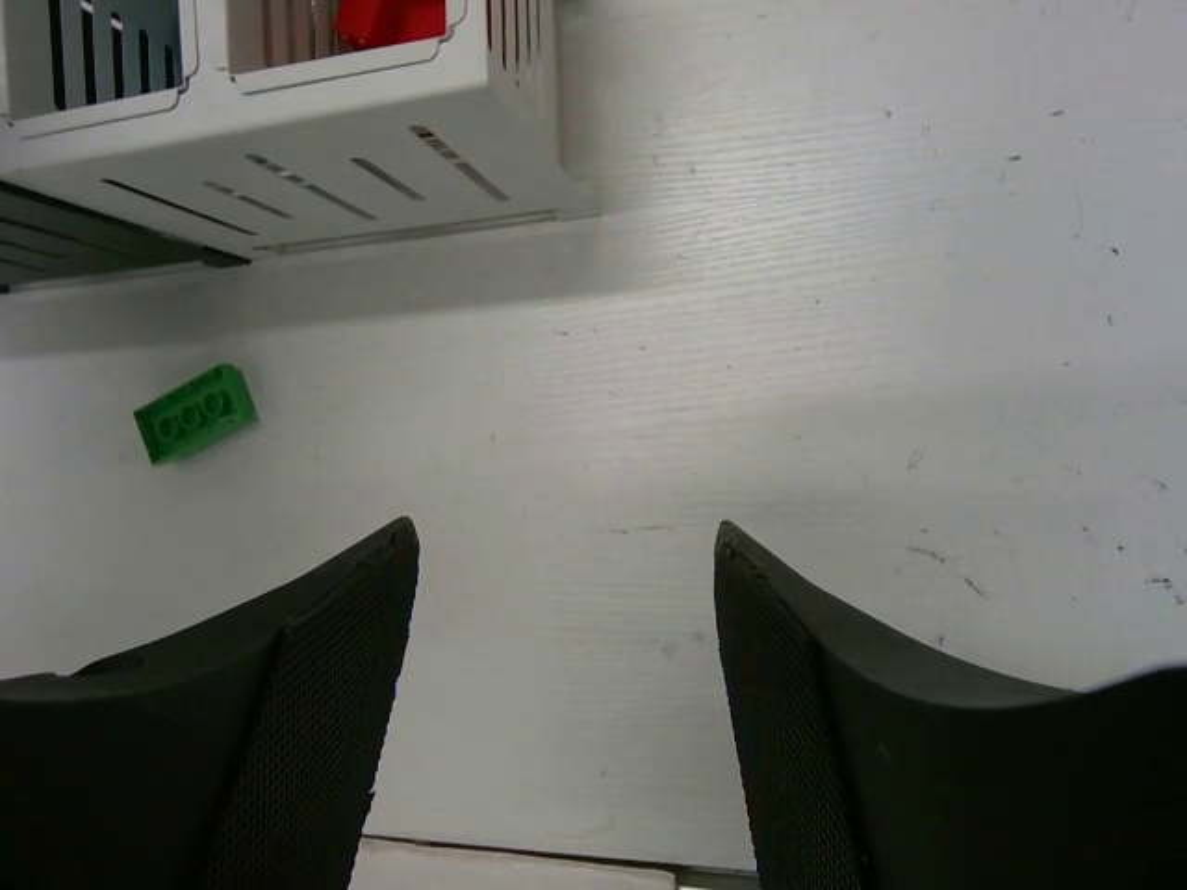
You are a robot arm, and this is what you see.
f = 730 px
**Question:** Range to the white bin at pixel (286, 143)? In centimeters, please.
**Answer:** Approximately 23.7 cm

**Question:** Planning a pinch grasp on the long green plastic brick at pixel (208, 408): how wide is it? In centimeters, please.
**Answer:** Approximately 3.7 cm

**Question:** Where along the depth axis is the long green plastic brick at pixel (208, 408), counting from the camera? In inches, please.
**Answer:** Approximately 14.9 in

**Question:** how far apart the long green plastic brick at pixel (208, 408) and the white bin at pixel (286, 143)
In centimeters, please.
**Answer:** Approximately 19.1 cm

